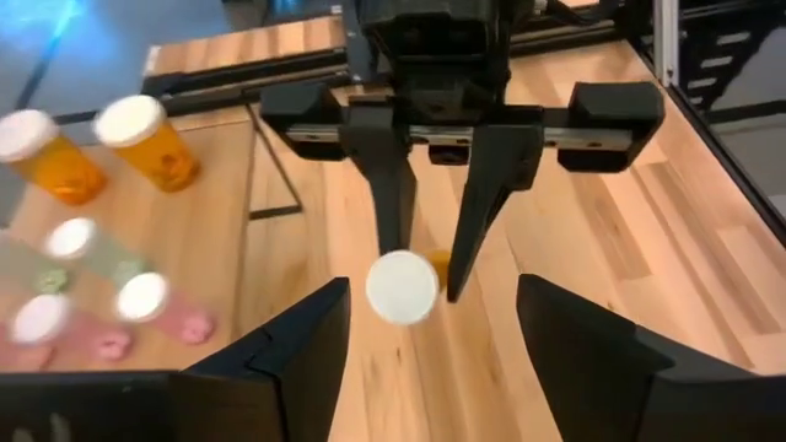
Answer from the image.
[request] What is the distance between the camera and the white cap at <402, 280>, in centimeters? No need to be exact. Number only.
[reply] 14
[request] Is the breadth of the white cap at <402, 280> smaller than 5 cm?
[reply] Yep.
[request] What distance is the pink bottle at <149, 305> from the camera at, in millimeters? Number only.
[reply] 206
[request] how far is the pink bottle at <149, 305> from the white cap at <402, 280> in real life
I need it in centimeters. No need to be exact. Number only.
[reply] 15
